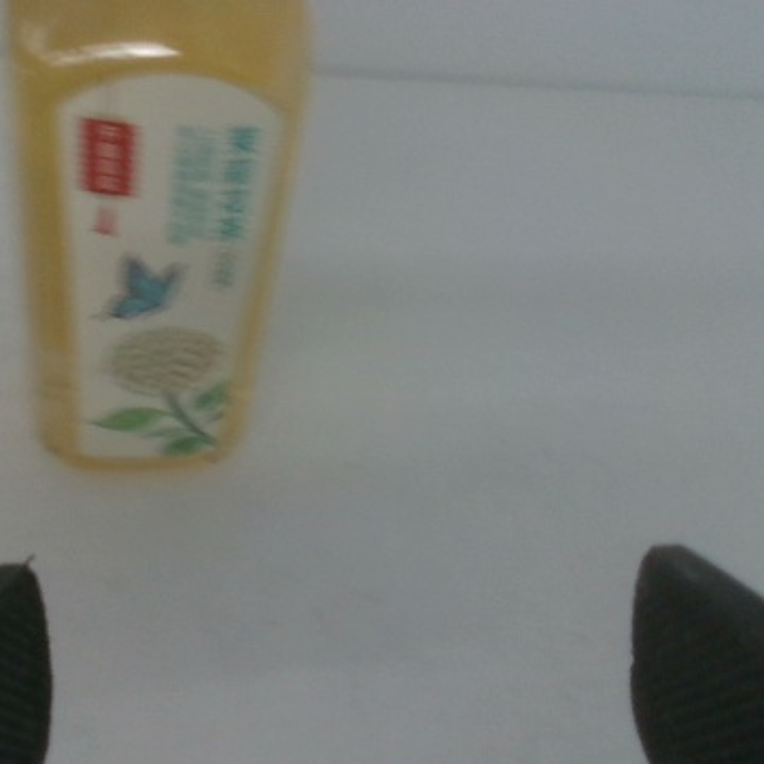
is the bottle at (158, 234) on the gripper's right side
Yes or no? No.
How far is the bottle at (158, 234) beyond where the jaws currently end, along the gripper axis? About 0.100m along the axis.
